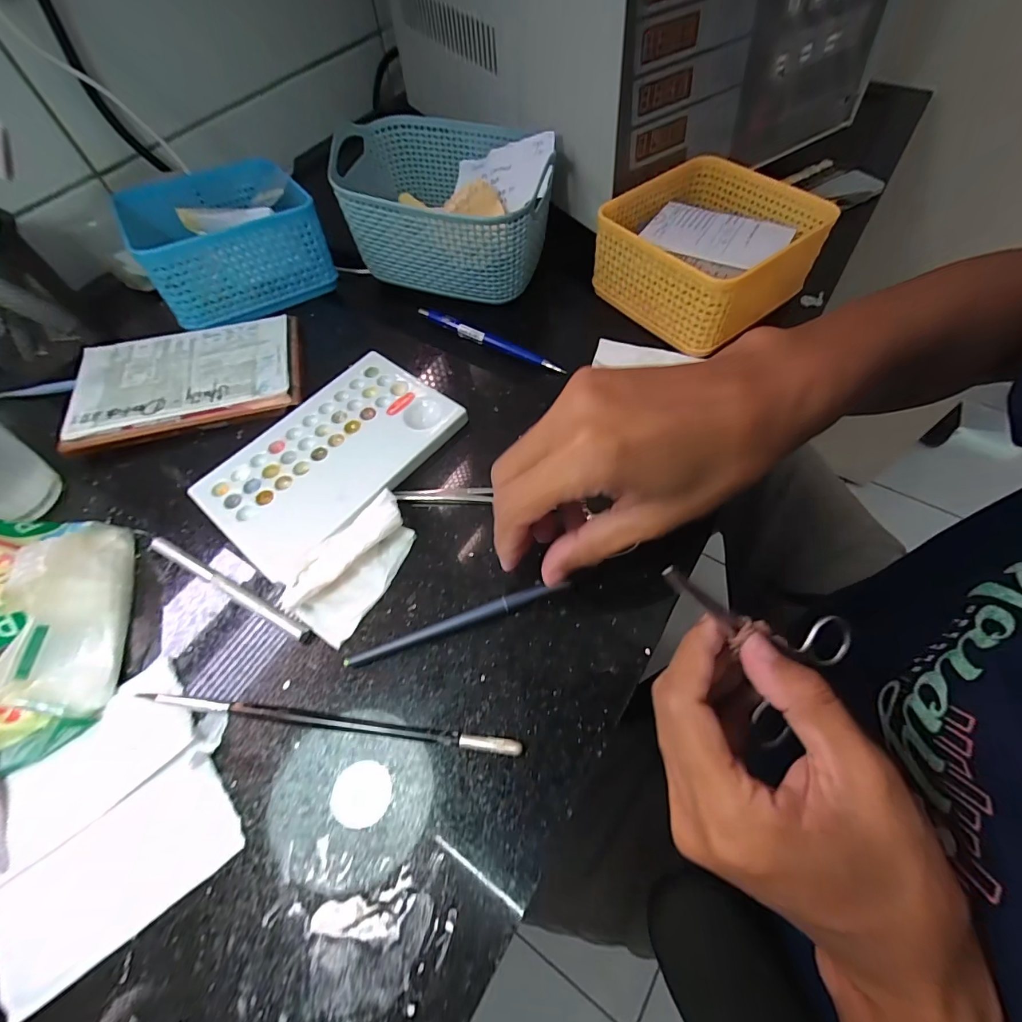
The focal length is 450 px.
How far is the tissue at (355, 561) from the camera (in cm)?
24.9
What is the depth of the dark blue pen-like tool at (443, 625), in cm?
23.5
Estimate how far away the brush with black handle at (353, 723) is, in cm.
21.6
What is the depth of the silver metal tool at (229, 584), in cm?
25.0
